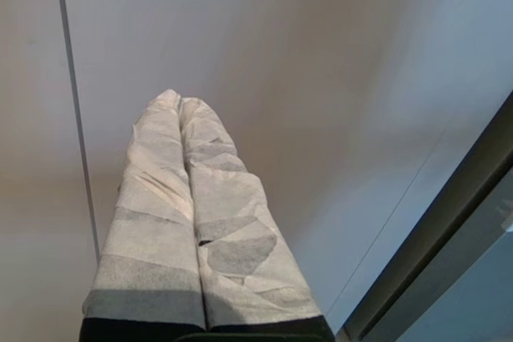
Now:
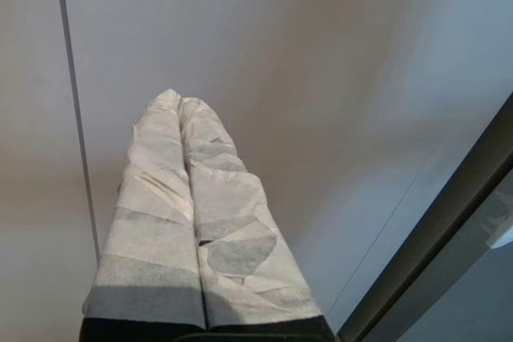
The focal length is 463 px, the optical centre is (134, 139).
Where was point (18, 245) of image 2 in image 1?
[12, 230]
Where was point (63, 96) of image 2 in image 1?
[59, 61]
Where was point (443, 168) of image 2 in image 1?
[456, 148]
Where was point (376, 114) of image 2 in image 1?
[390, 86]
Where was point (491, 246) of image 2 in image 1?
[507, 229]
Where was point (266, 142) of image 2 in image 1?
[273, 116]
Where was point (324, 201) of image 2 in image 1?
[333, 183]
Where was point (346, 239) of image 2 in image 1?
[355, 226]
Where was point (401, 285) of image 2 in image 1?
[410, 275]
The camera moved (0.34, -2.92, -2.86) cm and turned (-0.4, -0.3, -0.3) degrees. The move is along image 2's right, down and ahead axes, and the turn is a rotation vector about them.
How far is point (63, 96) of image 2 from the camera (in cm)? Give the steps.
In image 1: (59, 61)
Lens distortion: small
Corrected for the turn = (59, 61) rotated by (0.4, 0.3, 0.3) degrees = (62, 57)
Disparity in y = 57 - 96 = -39 px
Pixels from centre = 57 - 139 = -82 px
Depth = (focal length * move down - pixels from centre * move ahead) / disparity = (463 * (-2.92) - (-82) * (-2.86)) / (-39) = (-1351.96 - 234.52) / (-39) = -1586.48 / (-39) = 40.7 cm
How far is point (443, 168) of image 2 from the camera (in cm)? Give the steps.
In image 1: (456, 148)
Lens distortion: too large to triangulate
Depth by eye ≈ 62.2 cm
